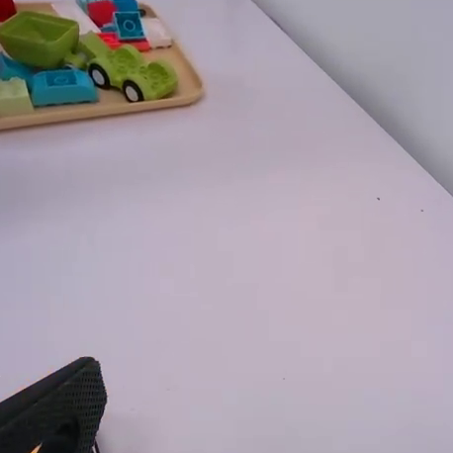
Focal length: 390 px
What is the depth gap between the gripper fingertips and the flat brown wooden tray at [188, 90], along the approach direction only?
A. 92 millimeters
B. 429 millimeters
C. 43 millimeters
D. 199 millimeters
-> B
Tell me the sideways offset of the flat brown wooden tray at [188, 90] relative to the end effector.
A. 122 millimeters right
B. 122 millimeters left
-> B
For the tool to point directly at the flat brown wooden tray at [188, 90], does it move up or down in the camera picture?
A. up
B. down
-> A
